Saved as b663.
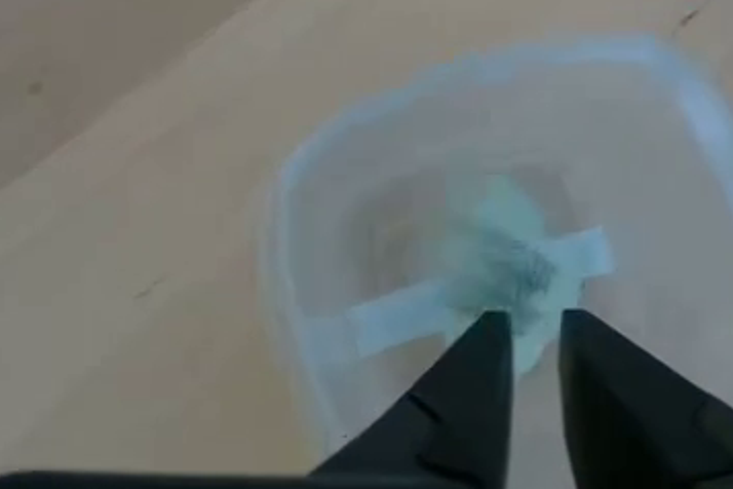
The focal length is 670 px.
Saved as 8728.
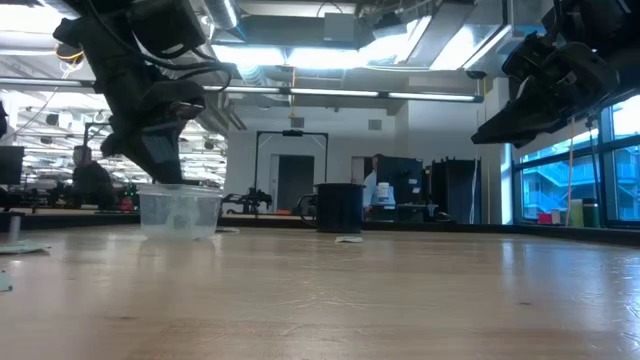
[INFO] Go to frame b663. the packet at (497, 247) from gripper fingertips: 5.5cm.
